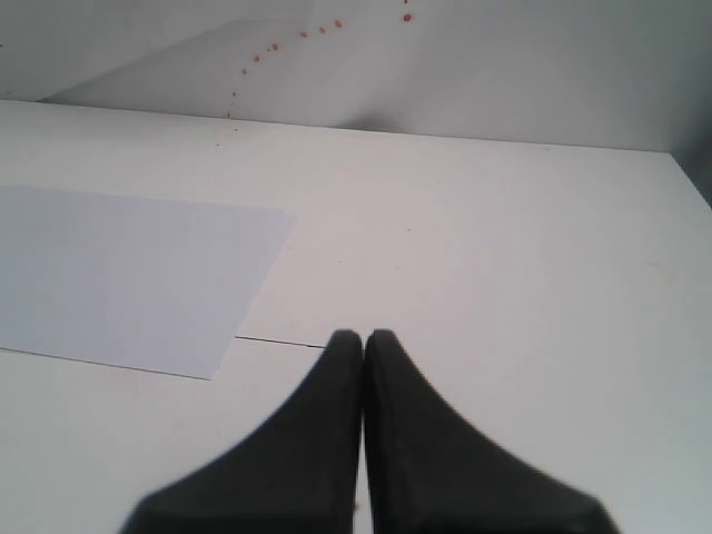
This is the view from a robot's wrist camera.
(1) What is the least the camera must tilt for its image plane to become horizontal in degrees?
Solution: Roughly 54°
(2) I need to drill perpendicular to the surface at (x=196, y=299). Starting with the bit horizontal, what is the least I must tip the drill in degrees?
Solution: Roughly 90°
